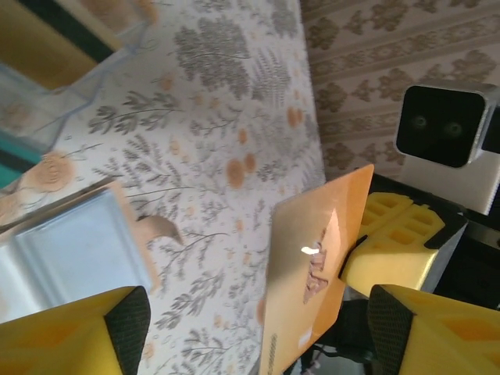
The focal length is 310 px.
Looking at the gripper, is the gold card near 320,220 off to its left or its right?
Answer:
right
